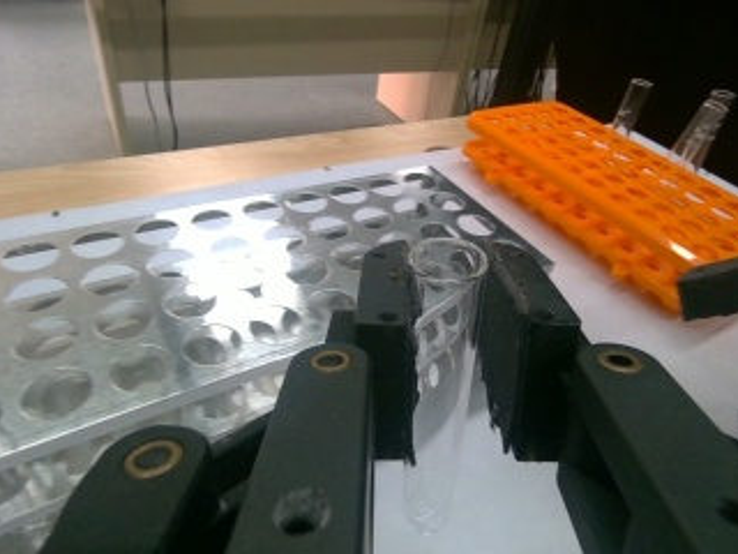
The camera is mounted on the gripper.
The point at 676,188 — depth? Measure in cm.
37.6 cm.
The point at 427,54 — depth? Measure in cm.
166.5 cm.
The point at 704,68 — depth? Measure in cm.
102.5 cm.
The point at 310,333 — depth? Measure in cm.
18.4 cm.
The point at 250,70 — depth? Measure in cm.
147.9 cm.
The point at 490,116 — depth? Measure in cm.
44.0 cm.
